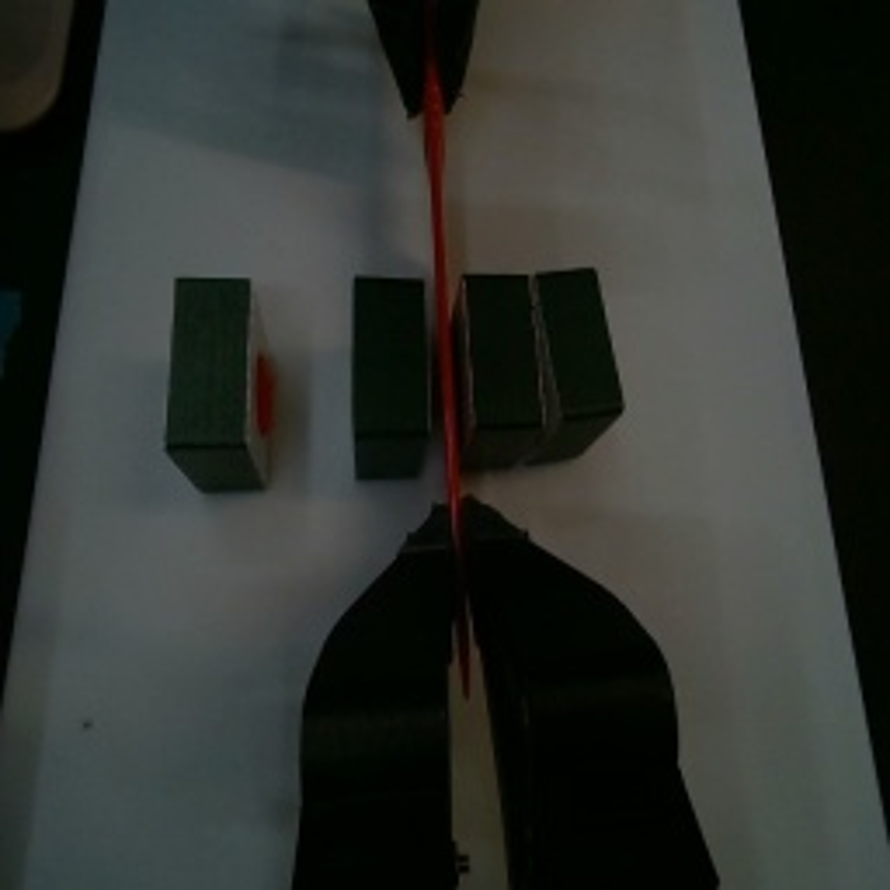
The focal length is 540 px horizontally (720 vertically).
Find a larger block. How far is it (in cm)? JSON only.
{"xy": [220, 366], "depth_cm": 13.4}
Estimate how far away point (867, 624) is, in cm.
17.6
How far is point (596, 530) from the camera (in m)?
0.172
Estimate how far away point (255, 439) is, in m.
0.143
